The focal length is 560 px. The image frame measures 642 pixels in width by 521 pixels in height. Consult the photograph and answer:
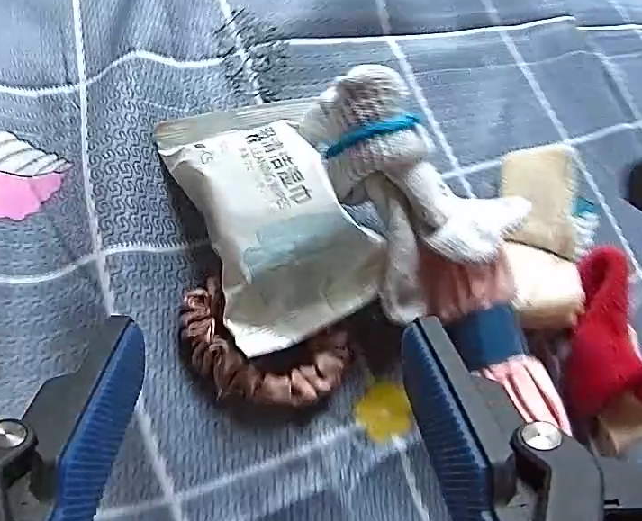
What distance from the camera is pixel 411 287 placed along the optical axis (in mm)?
242

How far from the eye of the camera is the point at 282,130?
252mm

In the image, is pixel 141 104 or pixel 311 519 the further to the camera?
pixel 141 104

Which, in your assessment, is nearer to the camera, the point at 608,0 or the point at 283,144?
the point at 283,144

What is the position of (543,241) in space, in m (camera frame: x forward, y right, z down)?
(0.284, 0.121, -0.007)

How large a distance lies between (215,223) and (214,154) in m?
0.038

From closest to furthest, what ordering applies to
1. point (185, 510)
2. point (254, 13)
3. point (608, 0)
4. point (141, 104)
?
point (185, 510) → point (141, 104) → point (254, 13) → point (608, 0)

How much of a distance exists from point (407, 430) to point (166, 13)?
0.258 metres

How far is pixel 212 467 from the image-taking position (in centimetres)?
21.3

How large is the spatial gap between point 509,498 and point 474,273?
6.79 inches

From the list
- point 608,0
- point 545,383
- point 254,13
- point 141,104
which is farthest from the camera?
point 608,0

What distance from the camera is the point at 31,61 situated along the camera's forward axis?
0.852 feet

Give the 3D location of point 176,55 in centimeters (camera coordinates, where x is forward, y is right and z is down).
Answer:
(28.3, -8.0, -11.3)

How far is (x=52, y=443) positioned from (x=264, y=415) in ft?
0.517

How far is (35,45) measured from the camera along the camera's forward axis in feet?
0.865

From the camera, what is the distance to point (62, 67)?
265 millimetres

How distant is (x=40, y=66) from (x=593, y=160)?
36.5cm

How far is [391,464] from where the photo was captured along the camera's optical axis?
23.4 cm

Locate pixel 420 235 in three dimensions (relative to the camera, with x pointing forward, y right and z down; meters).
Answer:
(0.244, 0.044, -0.011)

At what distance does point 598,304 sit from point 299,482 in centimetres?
17.5

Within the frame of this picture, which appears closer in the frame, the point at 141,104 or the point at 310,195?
the point at 310,195

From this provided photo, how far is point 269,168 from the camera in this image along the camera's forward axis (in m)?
0.235

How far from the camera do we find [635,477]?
75 mm
